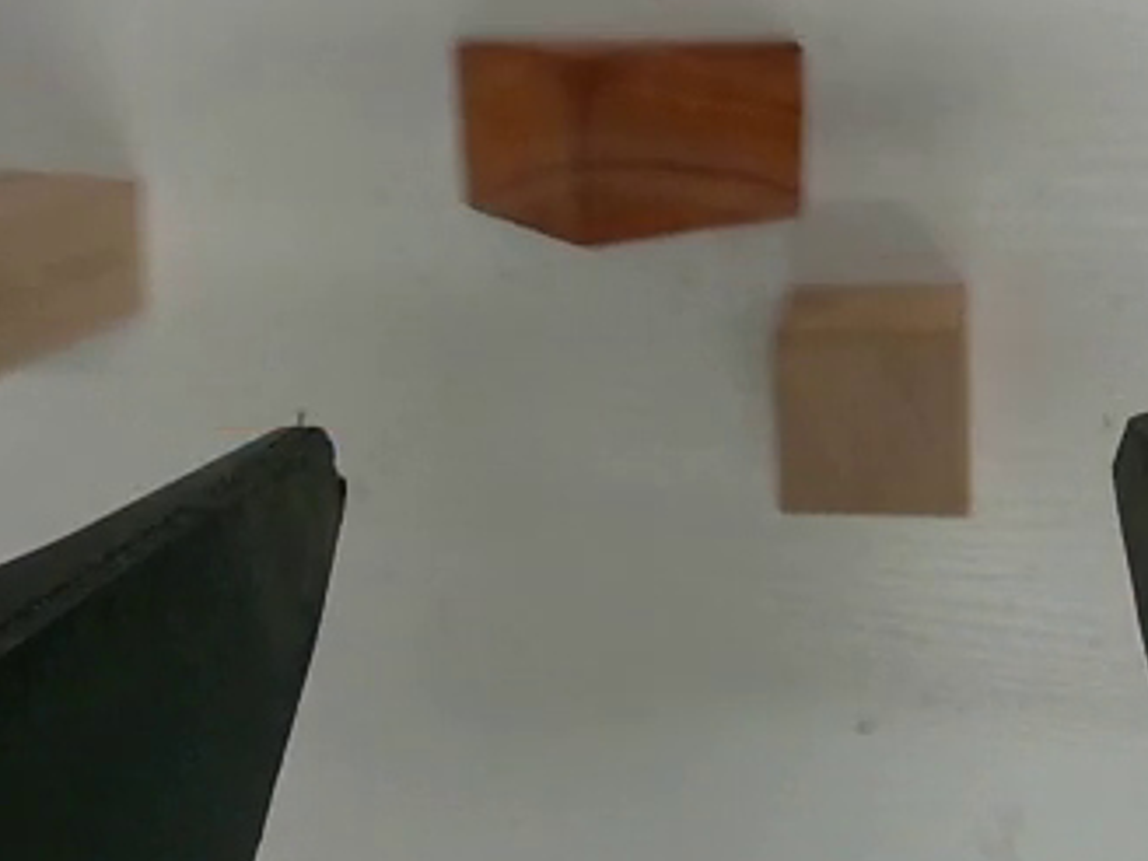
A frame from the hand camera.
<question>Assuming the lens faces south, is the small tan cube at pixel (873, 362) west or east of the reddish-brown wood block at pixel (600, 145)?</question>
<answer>west</answer>
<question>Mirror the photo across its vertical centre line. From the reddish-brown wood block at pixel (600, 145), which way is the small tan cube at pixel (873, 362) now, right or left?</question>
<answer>left</answer>
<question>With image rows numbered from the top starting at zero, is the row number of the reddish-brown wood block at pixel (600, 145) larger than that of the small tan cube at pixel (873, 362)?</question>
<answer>no</answer>
